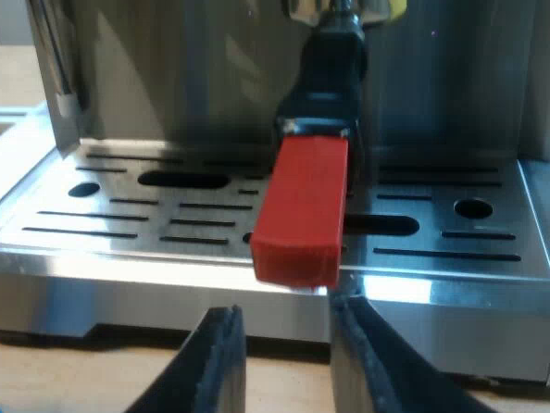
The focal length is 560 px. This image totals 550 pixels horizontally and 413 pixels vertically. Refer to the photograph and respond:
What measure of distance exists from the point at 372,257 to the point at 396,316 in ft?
0.098

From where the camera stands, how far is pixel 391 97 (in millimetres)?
332

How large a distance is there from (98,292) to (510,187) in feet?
0.734

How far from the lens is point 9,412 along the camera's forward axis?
0.279 m

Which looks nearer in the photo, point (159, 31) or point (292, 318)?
point (292, 318)

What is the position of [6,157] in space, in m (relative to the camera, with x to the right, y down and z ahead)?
(-0.183, -0.033, 0.391)

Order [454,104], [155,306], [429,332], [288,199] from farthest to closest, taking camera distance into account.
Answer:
[454,104]
[155,306]
[429,332]
[288,199]

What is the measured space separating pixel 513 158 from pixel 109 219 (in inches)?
9.22

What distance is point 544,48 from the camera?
0.305 m

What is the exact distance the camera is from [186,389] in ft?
0.253

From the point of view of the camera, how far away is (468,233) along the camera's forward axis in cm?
27.8

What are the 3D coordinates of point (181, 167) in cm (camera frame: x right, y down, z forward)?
(-5.9, -2.5, 35.5)

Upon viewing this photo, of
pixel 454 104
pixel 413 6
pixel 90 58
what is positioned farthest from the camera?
pixel 90 58

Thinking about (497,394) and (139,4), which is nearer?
(497,394)

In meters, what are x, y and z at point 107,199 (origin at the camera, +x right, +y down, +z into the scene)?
(-0.096, -0.004, 0.327)

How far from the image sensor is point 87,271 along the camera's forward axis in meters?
0.281

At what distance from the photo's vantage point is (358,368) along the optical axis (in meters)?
0.086

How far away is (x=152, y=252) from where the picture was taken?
0.284 meters

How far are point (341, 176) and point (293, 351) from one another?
0.553 feet

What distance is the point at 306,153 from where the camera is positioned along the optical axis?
0.526 feet

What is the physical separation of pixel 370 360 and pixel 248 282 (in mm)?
186

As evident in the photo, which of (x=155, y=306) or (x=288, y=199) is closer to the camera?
(x=288, y=199)

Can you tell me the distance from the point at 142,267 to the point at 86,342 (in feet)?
0.225
